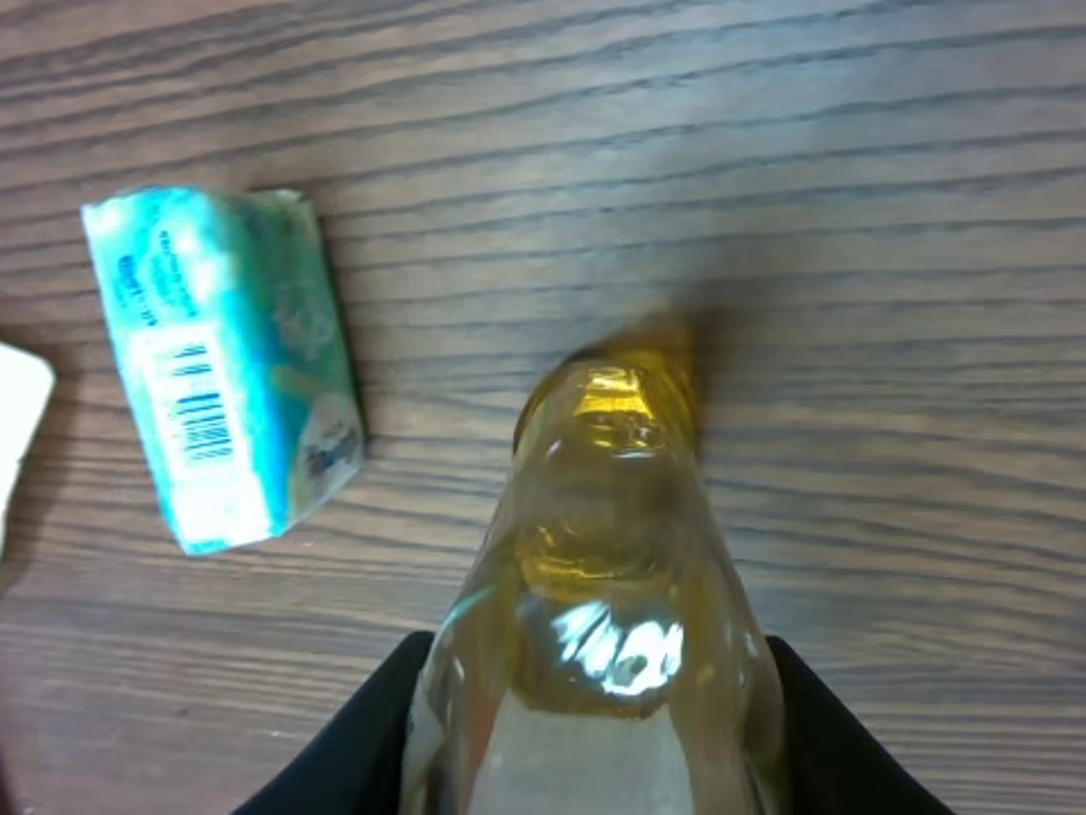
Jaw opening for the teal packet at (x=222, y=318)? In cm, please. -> Approximately 4.9 cm.
